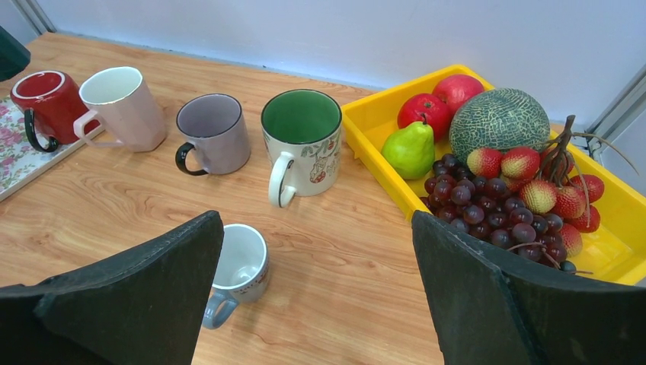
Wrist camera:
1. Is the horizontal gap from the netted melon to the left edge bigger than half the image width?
yes
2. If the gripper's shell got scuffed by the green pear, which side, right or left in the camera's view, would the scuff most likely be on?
right
